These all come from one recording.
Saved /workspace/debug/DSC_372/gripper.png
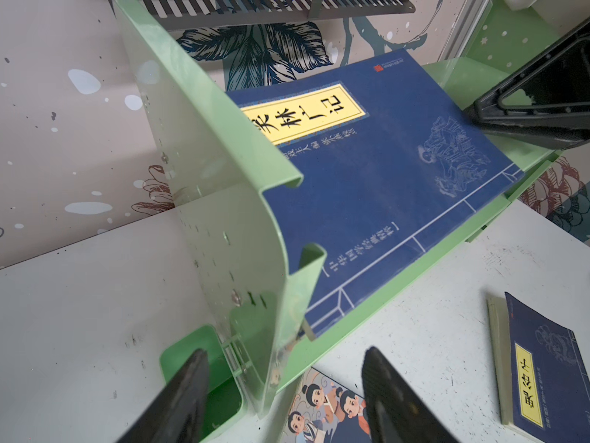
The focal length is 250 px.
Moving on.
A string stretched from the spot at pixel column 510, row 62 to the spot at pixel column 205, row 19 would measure 441 mm.
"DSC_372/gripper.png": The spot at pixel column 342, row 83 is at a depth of 172 mm.
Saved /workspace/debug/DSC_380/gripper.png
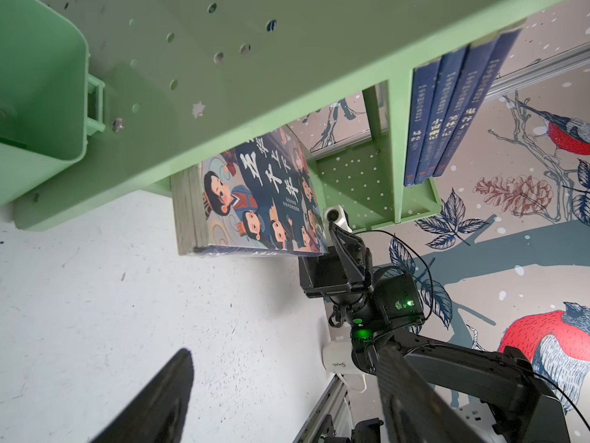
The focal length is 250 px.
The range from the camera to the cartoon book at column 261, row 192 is 226 mm.
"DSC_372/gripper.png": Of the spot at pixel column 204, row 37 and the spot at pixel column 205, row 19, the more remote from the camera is the spot at pixel column 204, row 37.
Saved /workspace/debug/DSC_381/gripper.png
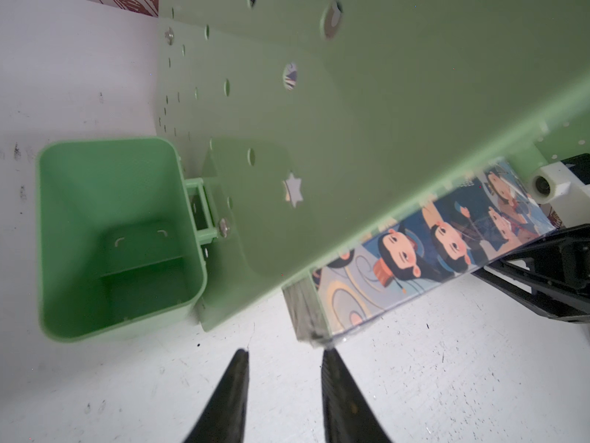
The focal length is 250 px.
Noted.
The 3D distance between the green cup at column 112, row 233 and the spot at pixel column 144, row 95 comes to 165 mm.
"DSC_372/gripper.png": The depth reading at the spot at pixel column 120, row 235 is 455 mm.
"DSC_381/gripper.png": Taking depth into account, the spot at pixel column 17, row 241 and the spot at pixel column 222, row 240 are 172 mm apart.
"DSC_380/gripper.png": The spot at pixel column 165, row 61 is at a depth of 137 mm.
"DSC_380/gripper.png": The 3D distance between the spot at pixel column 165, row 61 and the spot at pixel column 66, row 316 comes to 201 mm.
